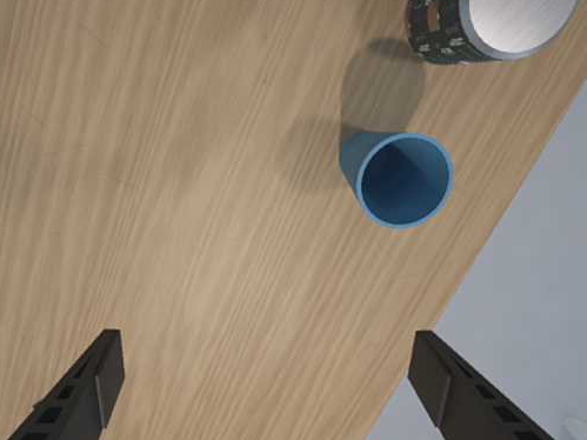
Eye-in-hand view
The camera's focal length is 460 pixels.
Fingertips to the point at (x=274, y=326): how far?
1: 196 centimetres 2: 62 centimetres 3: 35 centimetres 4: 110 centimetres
3
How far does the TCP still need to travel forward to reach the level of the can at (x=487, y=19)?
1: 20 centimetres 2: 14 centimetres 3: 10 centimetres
1
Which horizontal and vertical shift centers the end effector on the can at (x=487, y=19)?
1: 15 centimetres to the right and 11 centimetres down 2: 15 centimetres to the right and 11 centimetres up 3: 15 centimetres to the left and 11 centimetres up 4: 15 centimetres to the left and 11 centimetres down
2
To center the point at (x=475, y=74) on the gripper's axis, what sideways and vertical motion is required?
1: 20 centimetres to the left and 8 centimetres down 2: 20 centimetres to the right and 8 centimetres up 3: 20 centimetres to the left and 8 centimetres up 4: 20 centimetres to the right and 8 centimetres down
2
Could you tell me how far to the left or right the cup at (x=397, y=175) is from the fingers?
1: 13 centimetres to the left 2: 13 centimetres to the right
2
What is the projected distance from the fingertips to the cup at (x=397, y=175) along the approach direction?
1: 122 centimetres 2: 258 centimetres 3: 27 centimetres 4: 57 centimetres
3
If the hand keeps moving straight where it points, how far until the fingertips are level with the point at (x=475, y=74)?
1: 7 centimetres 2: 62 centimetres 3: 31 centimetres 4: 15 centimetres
3
